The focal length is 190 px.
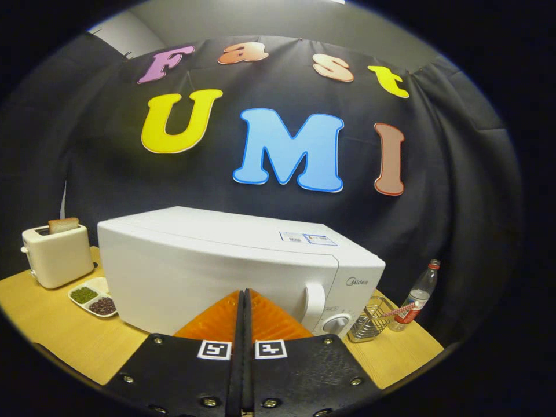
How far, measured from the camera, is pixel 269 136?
53.7 cm

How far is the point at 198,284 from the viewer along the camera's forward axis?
172 mm

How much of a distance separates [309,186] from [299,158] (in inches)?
3.85

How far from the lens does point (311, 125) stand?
0.544 meters

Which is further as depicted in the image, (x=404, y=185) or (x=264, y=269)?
(x=404, y=185)

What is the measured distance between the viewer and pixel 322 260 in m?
0.187

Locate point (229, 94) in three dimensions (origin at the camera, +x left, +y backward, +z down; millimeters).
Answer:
(150, -534, -459)

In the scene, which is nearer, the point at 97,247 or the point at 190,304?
the point at 190,304

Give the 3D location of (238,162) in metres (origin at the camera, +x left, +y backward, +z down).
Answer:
(0.112, -0.538, -0.157)

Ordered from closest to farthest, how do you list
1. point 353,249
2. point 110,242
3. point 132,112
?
point 110,242, point 353,249, point 132,112

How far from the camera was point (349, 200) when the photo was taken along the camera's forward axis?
0.561 metres

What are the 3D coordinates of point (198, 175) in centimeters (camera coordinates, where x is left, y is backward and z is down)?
(23.7, -53.3, -11.9)

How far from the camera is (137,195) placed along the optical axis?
520 mm

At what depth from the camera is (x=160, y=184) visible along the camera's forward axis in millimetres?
526

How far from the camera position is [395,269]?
23.21 inches

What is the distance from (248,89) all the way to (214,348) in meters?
0.735

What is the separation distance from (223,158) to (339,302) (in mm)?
513

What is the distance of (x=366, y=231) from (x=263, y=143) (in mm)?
451

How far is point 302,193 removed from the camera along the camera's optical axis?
1.804ft

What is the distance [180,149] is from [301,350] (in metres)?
0.632

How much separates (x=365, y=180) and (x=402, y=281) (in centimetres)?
48.9

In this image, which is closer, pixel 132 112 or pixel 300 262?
pixel 300 262

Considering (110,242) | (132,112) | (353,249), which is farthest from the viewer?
(132,112)
